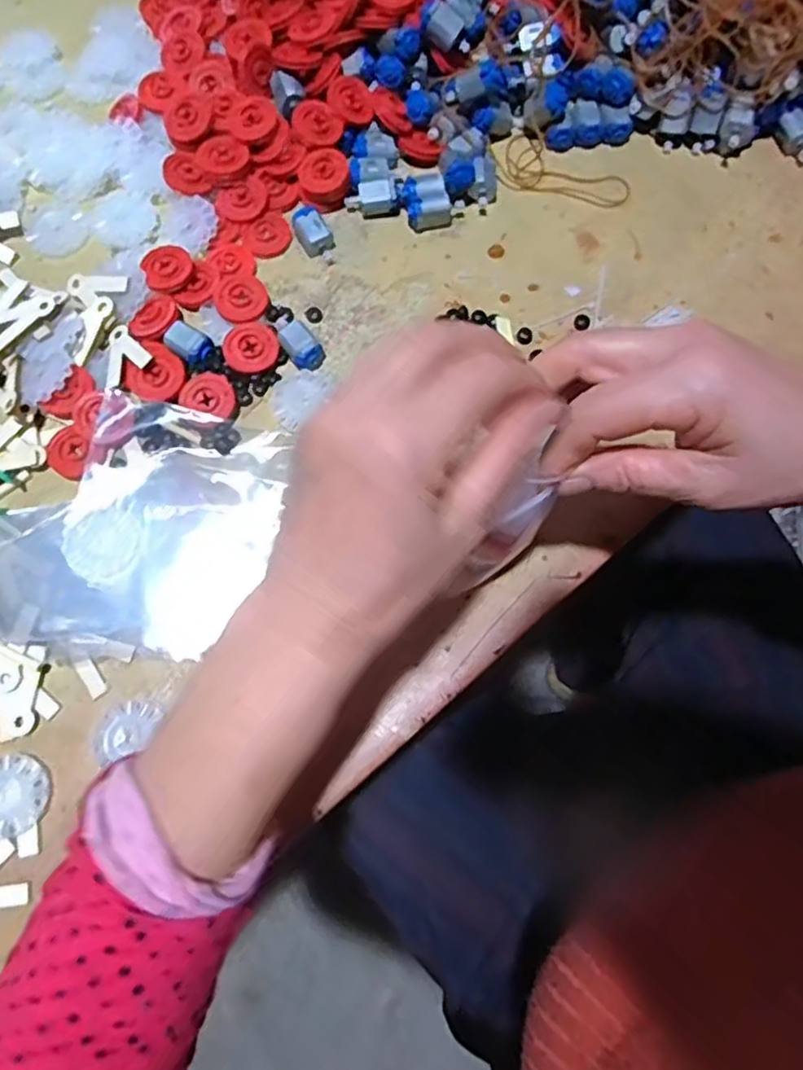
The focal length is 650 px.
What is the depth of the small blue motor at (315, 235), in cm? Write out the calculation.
Edges: (297, 209), (324, 253)
True span ≈ 3.4 cm
Span in pixels = √((324 - 297)² + (253 - 209)²) = 52 px
Depth = focal length · true span / span in pixels = 650 · 3.4 / 52 = 42.5 cm
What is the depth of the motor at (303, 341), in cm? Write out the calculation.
Edges: (281, 318), (318, 369)
True span ≈ 3.8 cm
Span in pixels = √((318 - 281)² + (369 - 318)²) = 63 px
Depth = focal length · true span / span in pixels = 650 · 3.8 / 63 = 39.2 cm
